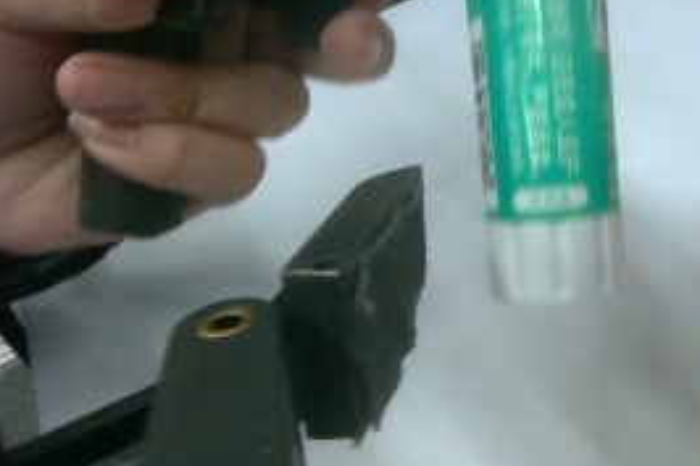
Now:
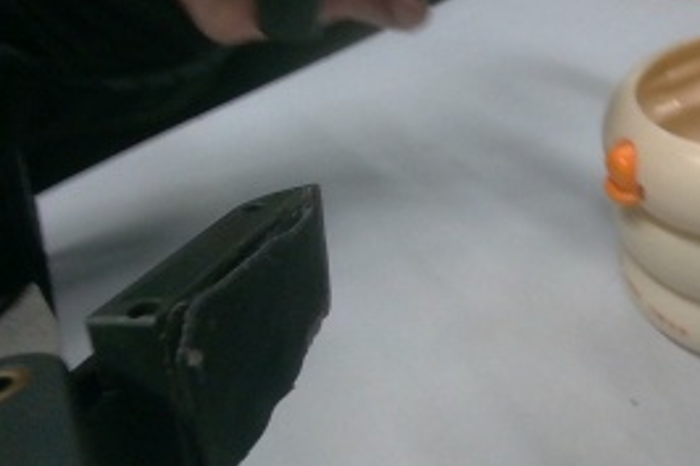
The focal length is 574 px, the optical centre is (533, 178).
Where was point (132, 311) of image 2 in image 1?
on the gripper
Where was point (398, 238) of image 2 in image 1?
[438, 287]
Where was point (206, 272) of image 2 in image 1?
on the gripper
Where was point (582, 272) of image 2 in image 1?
[664, 360]
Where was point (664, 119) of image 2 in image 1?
out of view
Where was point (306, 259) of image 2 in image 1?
on the gripper
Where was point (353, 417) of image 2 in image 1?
out of view
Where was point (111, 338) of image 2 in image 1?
on the gripper
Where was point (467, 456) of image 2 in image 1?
out of view
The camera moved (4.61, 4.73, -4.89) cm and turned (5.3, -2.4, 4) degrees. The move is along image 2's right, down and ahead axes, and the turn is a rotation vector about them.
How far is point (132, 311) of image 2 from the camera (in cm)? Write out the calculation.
Same point in image 1: it moves with the camera, so can't triangulate
Depth ~ 5.9 cm
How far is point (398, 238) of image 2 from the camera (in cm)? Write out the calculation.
Same point in image 1: (438, 287)
Lens distortion: small
With the camera's turn undone = (438, 287) rotated by (-5.3, 2.4, -4) degrees = (470, 348)
Disparity in y = 348 - 238 = 110 px
Pixels from centre = 348 - 178 = 170 px
Depth = (focal length * move down - pixels from centre * move ahead) / disparity = (574 * 4.73 - 170 * (-4.89)) / 110 = (2715.02 - (-831.3)) / 110 = 3546.32 / 110 = 32.2 cm
